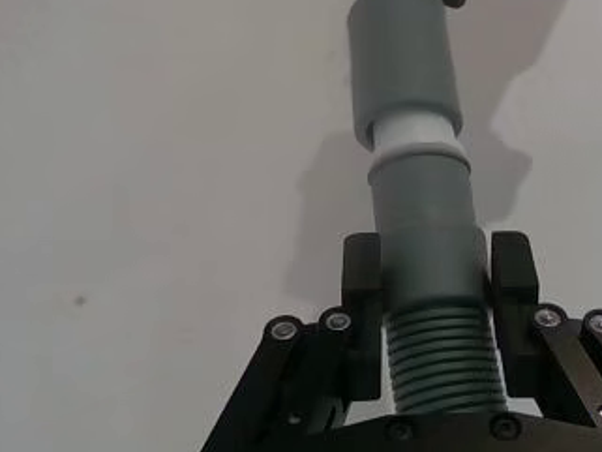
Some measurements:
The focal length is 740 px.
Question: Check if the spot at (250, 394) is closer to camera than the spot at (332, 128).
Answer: yes

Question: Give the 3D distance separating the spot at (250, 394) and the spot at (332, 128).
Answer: Looks like 23.6 centimeters.

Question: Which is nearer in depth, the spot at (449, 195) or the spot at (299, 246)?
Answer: the spot at (449, 195)

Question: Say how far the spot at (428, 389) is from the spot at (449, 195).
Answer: 4.6 centimeters or so.

